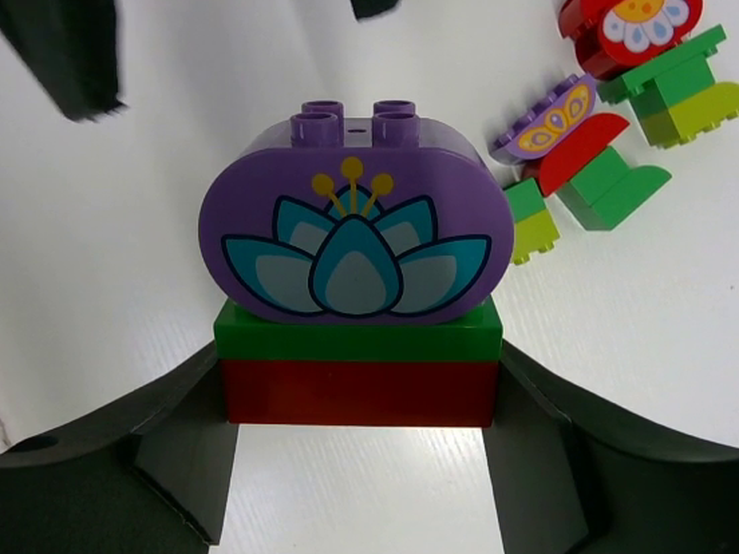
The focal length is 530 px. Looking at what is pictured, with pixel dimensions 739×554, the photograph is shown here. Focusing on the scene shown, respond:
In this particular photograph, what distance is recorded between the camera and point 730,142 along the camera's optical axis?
0.329m

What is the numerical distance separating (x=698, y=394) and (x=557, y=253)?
0.133m

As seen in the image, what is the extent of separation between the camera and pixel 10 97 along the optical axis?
0.310 meters

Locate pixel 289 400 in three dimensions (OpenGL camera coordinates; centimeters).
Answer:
(-1.8, -2.9, -12.3)

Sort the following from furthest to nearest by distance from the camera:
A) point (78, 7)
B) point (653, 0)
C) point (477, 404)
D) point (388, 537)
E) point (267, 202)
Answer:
point (388, 537) > point (653, 0) > point (477, 404) > point (267, 202) > point (78, 7)

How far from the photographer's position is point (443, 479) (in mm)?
340

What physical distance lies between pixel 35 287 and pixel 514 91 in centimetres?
31.8

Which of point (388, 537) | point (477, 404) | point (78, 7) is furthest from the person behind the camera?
point (388, 537)

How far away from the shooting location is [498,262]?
105 millimetres

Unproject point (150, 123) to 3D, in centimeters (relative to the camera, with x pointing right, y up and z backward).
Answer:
(-13.2, 9.3, -31.4)

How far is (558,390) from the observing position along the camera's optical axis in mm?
100

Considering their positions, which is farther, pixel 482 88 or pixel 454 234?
pixel 482 88

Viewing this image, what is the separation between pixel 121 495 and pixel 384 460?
0.931ft

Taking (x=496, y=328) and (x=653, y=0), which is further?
(x=653, y=0)

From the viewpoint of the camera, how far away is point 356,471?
338 millimetres

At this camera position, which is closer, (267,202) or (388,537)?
(267,202)

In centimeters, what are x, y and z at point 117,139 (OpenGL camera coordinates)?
(-15.2, 8.3, -31.4)

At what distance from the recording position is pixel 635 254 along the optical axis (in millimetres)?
332

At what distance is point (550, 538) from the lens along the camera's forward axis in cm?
8.9

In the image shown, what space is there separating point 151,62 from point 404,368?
11.06 inches

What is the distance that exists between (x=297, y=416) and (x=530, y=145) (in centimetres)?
22.7

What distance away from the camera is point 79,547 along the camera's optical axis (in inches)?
2.45

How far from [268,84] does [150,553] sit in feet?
0.931
